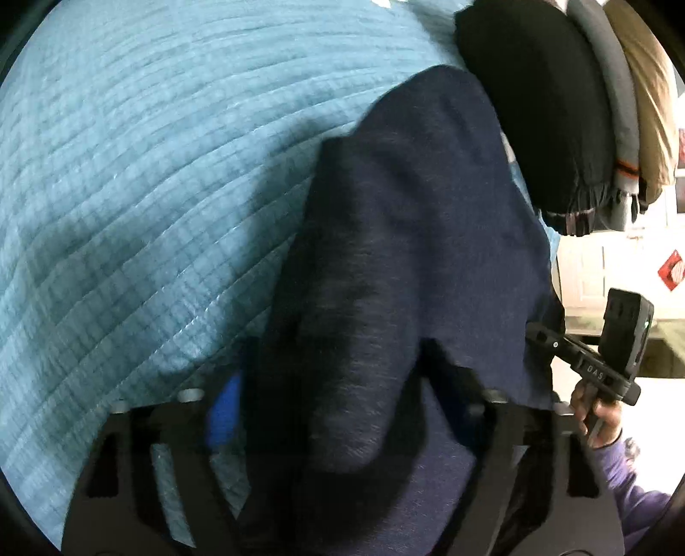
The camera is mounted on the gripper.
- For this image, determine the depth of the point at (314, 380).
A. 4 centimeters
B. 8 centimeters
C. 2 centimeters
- B
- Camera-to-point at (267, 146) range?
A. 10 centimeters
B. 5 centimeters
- A
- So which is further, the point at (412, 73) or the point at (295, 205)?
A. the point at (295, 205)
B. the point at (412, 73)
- B
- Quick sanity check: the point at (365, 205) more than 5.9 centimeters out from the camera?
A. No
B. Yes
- B
